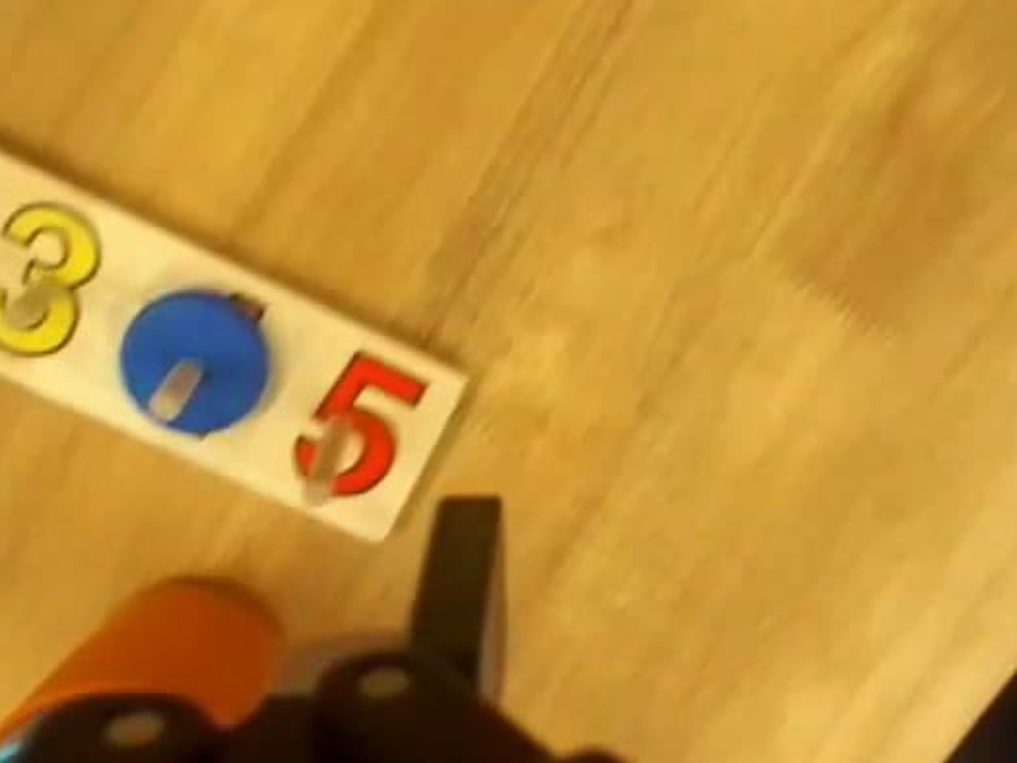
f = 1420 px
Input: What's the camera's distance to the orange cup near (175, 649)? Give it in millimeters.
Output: Approximately 356 mm
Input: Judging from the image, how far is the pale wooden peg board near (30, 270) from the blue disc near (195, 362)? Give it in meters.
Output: Approximately 0.049 m
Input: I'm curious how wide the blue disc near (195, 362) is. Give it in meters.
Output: Approximately 0.039 m
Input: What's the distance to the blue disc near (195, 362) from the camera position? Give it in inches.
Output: Approximately 14.4 in
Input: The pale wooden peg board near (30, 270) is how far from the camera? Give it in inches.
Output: Approximately 14.4 in
